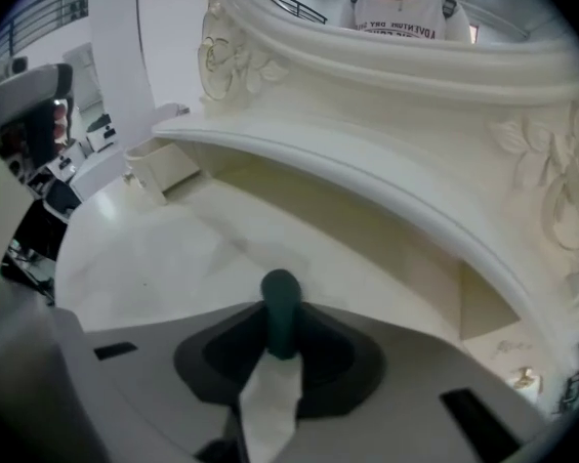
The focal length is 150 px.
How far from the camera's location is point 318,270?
134mm

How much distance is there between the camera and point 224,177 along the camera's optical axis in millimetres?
227

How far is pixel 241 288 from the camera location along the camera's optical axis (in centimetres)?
12.1

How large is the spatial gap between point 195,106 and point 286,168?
0.399 m

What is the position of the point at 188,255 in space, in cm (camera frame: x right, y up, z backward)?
(-10.1, -2.5, -13.6)

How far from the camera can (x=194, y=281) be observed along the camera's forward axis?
0.121 meters

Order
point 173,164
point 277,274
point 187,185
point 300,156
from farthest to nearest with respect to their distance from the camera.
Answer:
point 187,185 > point 173,164 > point 277,274 > point 300,156

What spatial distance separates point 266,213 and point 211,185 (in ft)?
0.359

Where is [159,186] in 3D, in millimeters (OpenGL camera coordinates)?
(-178, 60, -168)

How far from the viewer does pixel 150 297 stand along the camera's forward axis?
0.105m

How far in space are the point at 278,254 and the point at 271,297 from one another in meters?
0.045

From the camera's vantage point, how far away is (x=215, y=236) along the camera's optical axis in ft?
0.505

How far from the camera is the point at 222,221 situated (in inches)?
6.59

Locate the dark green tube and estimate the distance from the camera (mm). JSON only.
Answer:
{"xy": [280, 296], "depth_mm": 107}

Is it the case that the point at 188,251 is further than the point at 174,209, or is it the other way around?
the point at 174,209

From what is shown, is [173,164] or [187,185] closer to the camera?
[173,164]

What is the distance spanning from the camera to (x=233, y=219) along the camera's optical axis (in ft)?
0.557

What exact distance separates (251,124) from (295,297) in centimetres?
16.0
